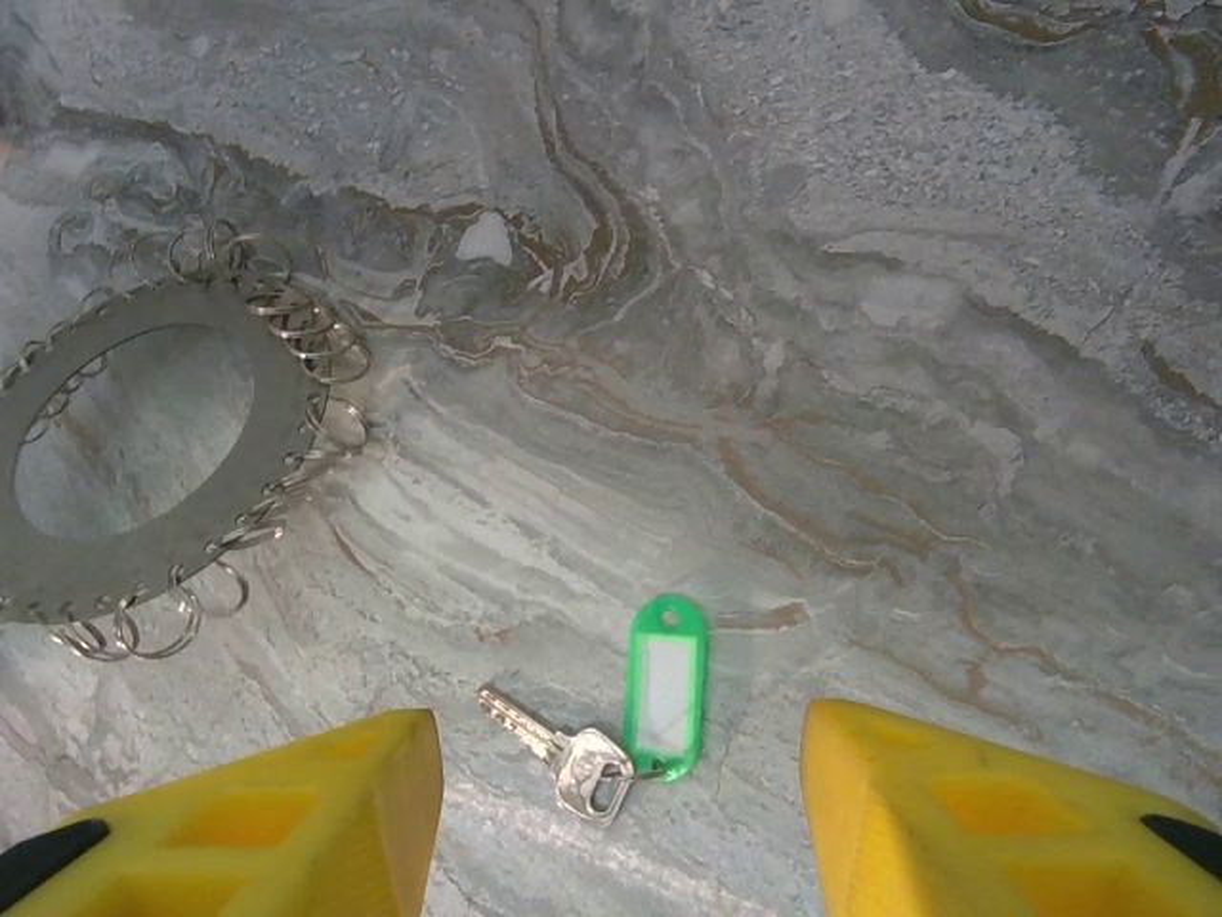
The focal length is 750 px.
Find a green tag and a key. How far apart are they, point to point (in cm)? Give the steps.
Green tag: pixel (669, 644), depth ≈ 20.4 cm
Key: pixel (587, 763), depth ≈ 20.7 cm
Difference in the image plane ≈ 4.1 cm
Depth difference = 20.7 - 20.4 = 0.3 cm
Straight-line distance = √(difference in the image plane² + depth difference²) = √(4.1² + 0.3²) = 4.1 cm
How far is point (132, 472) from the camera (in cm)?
28.9
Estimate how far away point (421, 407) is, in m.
0.246
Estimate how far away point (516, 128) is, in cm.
24.9
